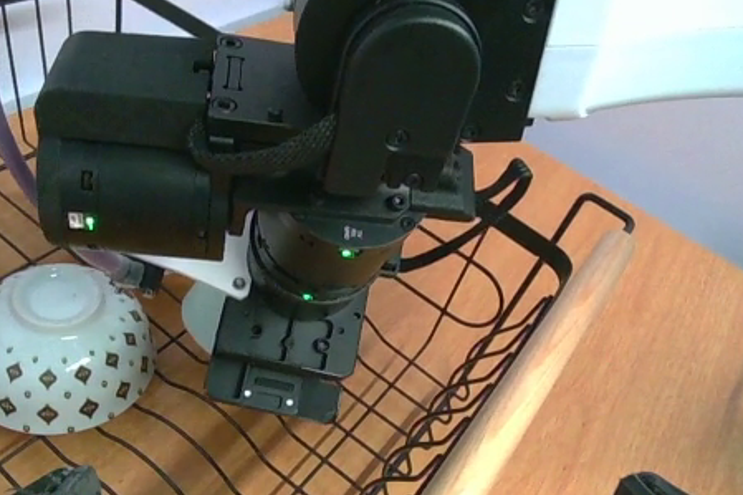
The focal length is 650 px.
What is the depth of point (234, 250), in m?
0.29
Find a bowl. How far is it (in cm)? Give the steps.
Position in the image: (53, 356)
Edge pixels: (56, 265), (56, 434)
Apparent span = 434 - 265 = 169 px
Real span ≈ 9.9 cm
Depth = focal length * real span / apparent span = 650 * 9.9 / 169 = 38.1 cm
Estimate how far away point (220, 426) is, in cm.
42.5
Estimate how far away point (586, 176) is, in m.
0.79
